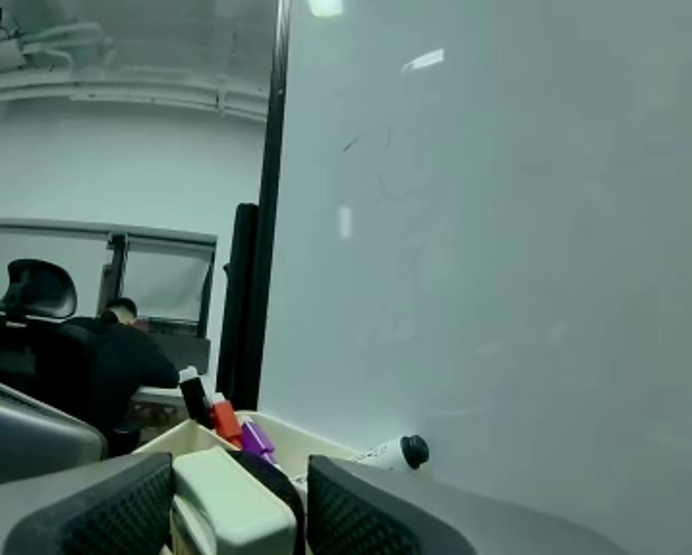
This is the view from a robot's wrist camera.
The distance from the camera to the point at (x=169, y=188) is 1876 mm.
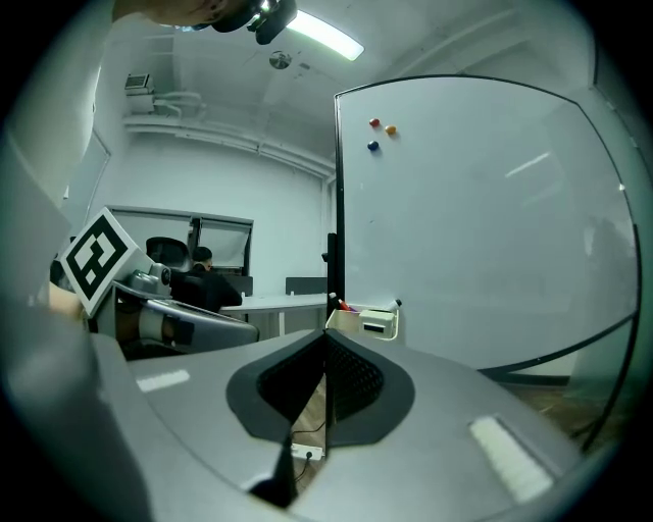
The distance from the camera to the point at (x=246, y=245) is 2091 mm.
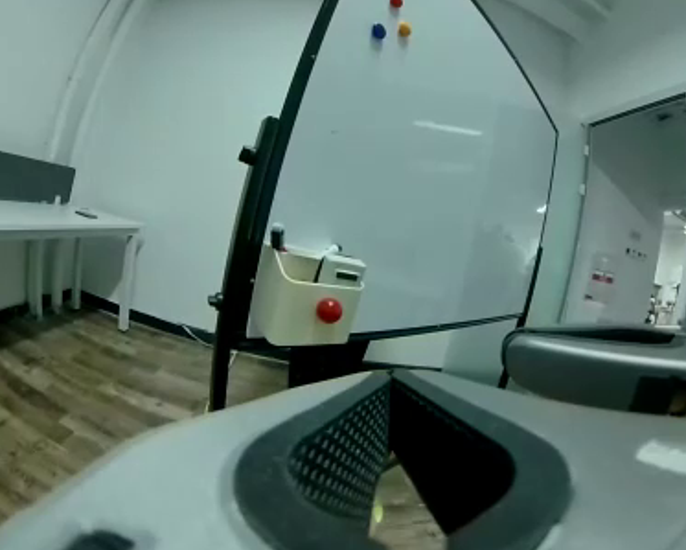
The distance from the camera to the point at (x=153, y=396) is 1279 mm.
